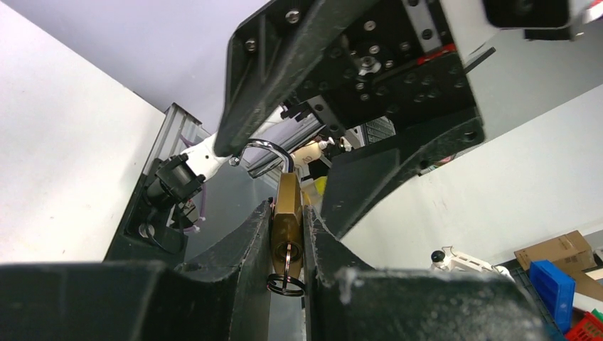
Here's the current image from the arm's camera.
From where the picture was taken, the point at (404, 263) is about 231.8 centimetres away.
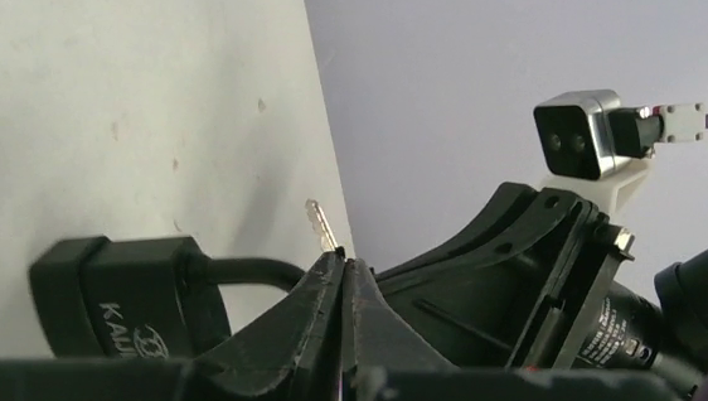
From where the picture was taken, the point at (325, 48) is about 57.9 centimetres away.
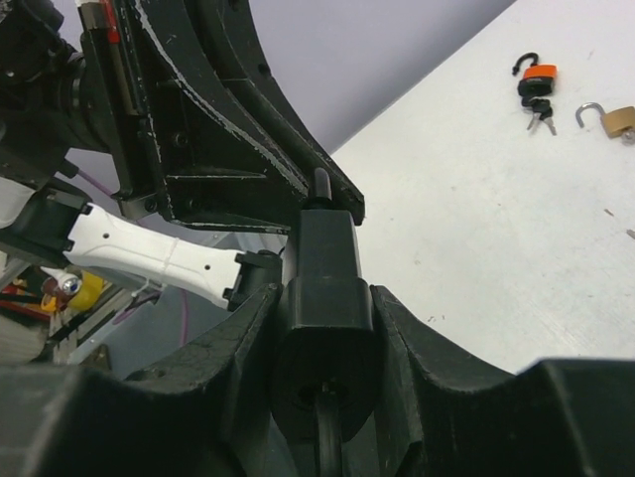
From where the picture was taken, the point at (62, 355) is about 92.3 centimetres away.
